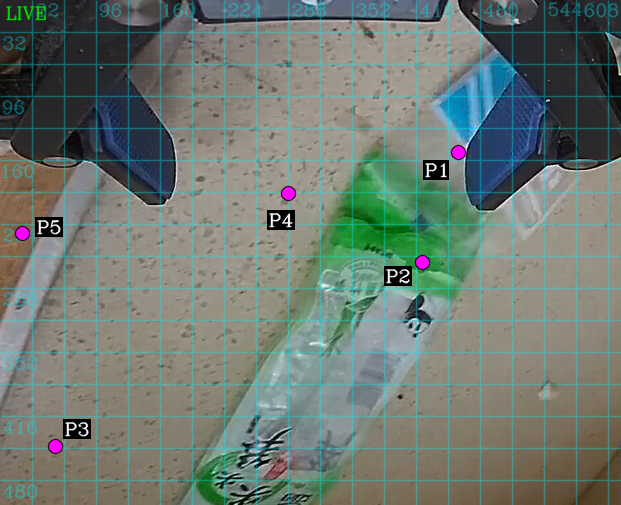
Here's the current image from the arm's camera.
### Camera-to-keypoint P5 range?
139 millimeters

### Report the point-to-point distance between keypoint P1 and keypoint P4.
66 millimeters

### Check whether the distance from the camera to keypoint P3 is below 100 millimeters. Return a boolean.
false

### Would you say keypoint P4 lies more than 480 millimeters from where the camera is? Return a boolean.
false

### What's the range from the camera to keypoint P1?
219 millimeters

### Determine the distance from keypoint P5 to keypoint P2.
145 millimeters

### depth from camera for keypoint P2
232 millimeters

